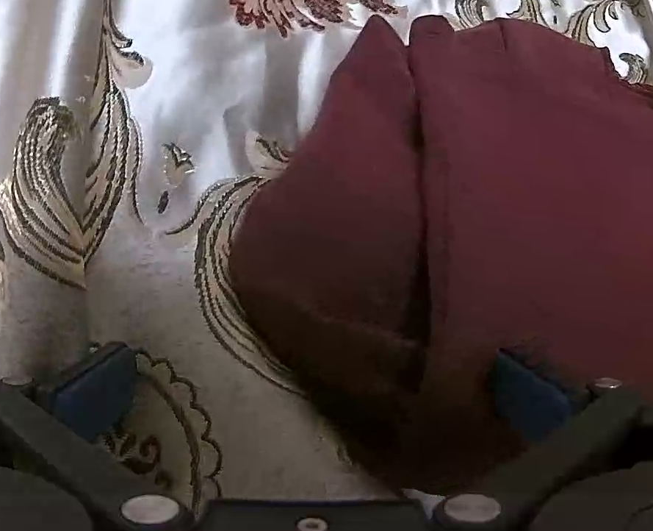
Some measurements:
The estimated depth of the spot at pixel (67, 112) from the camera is 0.146 m.
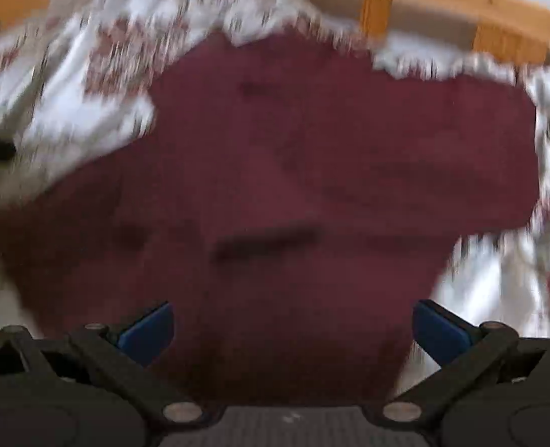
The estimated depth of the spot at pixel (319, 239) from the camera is 0.296 m.
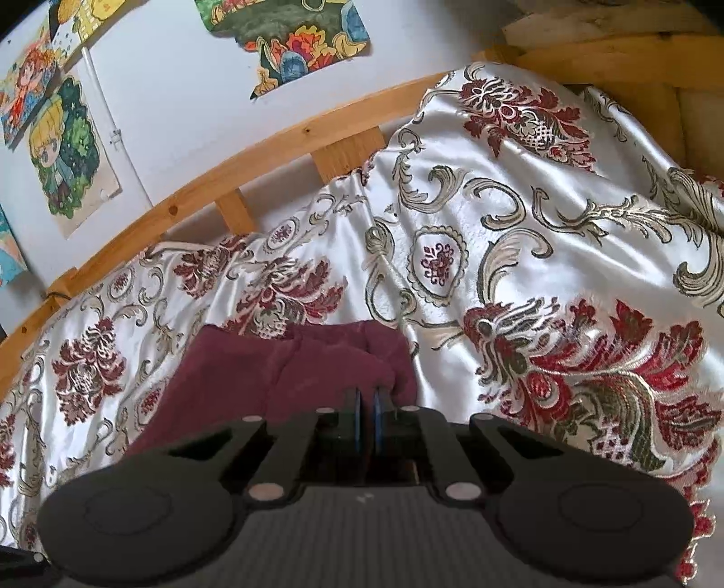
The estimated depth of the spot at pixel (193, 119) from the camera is 0.500 m.
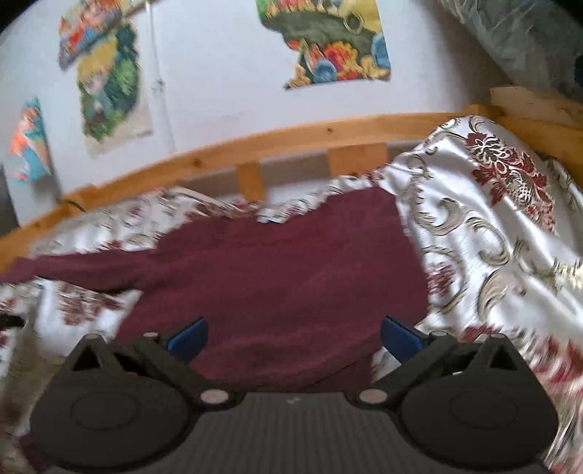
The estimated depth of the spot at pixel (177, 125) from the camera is 0.562 m.
